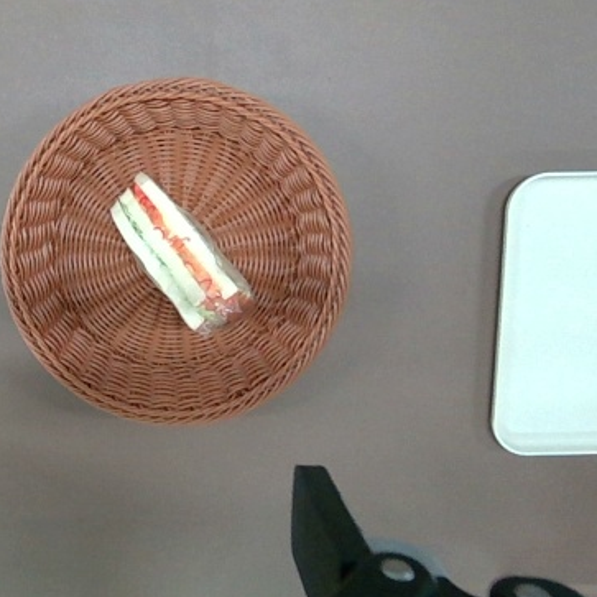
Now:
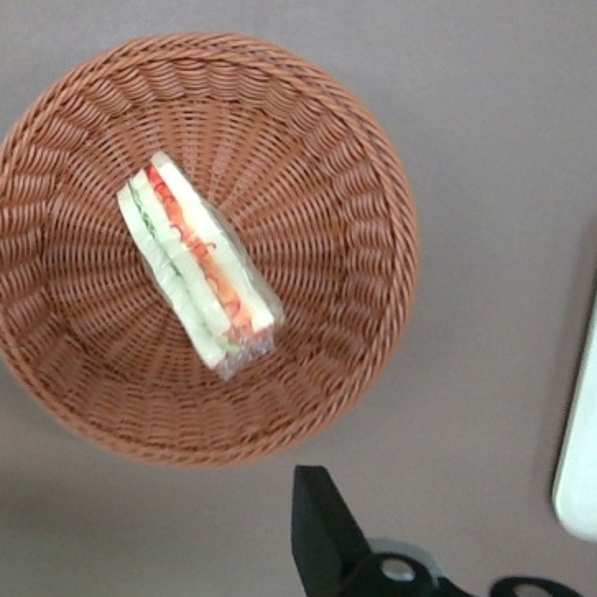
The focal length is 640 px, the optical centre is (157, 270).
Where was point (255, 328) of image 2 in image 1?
[224, 296]
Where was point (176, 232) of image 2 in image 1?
[159, 232]
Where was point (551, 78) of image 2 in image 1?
[442, 87]
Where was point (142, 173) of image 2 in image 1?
[128, 191]
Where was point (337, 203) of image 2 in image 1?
[286, 200]
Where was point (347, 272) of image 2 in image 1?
[300, 255]
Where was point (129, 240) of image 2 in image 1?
[123, 245]
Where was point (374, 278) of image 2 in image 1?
[320, 257]
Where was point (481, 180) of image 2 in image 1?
[398, 171]
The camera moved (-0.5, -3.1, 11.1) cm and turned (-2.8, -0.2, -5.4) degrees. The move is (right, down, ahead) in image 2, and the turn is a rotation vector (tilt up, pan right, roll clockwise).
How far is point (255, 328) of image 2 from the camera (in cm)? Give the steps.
Same point in image 1: (224, 296)
Lens distortion: small
With the camera's turn undone = (224, 296) rotated by (2.8, 0.2, 5.4) degrees = (225, 271)
Shift in y = 271 − 328 = -57 px
Pixels from centre = 271 − 270 = 1 px
Depth = (focal length × move down − pixels from centre × move ahead) ÷ shift = (640 × (-3.1) − 1 × 11.1) ÷ (-57) = (-1984 − 11.1) ÷ (-57) = -1995.1 ÷ (-57) = 35.0 cm
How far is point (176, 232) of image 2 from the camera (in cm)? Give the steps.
Same point in image 1: (159, 232)
Lens distortion: small
With the camera's turn undone = (159, 232) rotated by (2.8, 0.2, 5.4) degrees = (166, 201)
Shift in y = 201 − 232 = -31 px
Pixels from centre = 201 − 270 = -69 px
Depth = (focal length × move down − pixels from centre × move ahead) ÷ shift = (640 × (-3.1) − (-69) × 11.1) ÷ (-31) = (-1984 − (-765.9)) ÷ (-31) = -1218.1 ÷ (-31) = 39.3 cm
